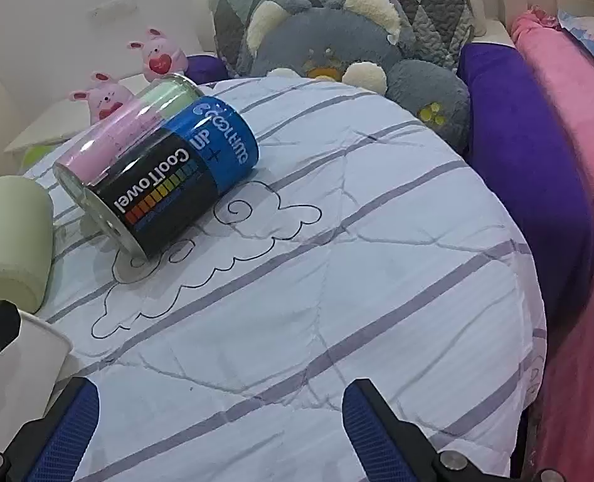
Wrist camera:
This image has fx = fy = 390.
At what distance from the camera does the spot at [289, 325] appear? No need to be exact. 186 millimetres
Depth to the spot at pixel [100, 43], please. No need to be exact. 1277 millimetres
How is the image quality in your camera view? The scene is somewhat dim and slightly soft, but the main objects are clear enough to make out.
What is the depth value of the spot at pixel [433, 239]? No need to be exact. 205 millimetres
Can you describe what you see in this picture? A two-fingered gripper is over a round surface covered in white striped fabric with cloud drawings, where clear cylindrical containers with a CoolTowel label lie near pale green and white objects, with plush toys and purple and pink fabric behind.
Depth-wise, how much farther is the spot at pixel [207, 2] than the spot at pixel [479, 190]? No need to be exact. 670 millimetres
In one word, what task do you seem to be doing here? Grasping
